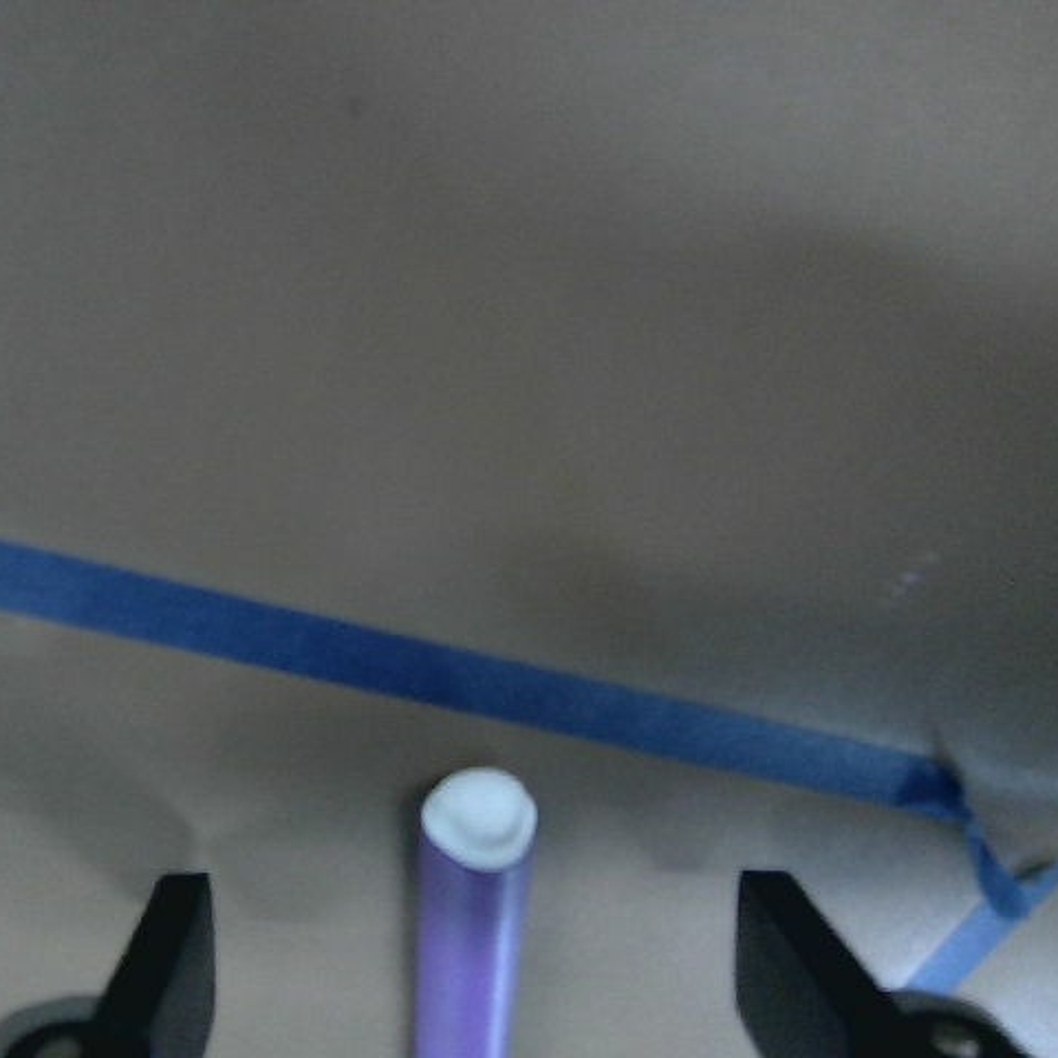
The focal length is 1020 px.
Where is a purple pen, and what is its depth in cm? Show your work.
Position in the image: (477, 816)
Endpoints: (419, 910), (522, 915)
Size in pixels = sqrt((522 - 419)^2 + (915 - 910)^2) = 103 px
Actual size ≈ 1.5 cm
Distance = focal length * actual size / size in pixels = 1020 * 1.5 / 103 = 14.9 cm
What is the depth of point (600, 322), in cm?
10.8
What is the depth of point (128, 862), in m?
0.147
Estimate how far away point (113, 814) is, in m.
0.141
